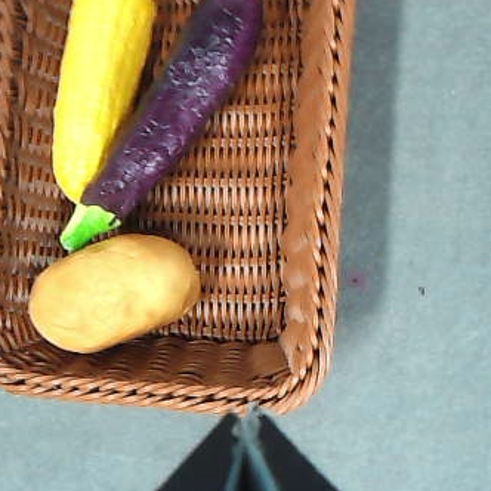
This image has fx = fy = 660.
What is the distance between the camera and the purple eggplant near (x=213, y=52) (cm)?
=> 34.9 cm
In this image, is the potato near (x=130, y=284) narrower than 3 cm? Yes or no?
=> no
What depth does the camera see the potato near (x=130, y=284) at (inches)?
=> 13.2 in
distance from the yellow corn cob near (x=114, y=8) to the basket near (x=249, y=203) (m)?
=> 0.127 m
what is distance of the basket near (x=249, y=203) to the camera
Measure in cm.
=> 38.5 cm
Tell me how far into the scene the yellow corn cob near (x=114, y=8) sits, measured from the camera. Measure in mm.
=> 361 mm
